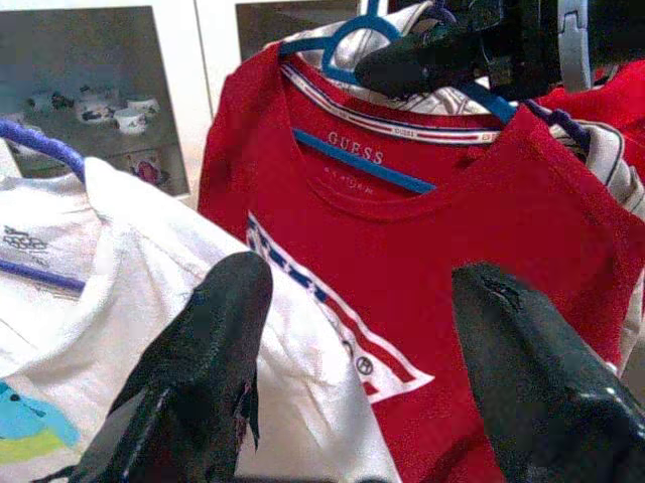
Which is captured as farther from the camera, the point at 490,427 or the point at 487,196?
the point at 487,196

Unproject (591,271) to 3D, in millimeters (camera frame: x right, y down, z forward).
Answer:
(136, 16, 211)

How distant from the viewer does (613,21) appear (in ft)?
0.50

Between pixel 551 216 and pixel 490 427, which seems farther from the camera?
pixel 551 216

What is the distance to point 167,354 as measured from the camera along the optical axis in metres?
0.07

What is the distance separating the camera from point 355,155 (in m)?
0.29

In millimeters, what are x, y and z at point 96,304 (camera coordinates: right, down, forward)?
(-105, 29, 186)

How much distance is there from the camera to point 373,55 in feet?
0.76

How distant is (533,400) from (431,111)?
21.2cm

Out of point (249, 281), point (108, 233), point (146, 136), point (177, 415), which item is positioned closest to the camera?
point (177, 415)

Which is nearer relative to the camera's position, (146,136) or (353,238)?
(353,238)

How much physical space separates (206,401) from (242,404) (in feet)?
0.05

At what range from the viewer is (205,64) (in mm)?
654

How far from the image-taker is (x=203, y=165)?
1.483 ft

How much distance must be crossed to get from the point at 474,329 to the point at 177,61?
676mm

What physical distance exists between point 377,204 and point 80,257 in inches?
7.19

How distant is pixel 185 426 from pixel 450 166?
0.22m

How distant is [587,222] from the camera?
203mm

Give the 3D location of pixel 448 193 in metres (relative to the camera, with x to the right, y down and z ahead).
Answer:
(0.073, -0.028, 0.244)

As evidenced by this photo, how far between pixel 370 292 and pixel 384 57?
6.64 inches

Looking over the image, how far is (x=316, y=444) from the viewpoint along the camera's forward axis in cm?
20.4

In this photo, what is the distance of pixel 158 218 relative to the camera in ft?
0.59

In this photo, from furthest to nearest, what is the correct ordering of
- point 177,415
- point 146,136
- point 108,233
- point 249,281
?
point 146,136
point 108,233
point 249,281
point 177,415
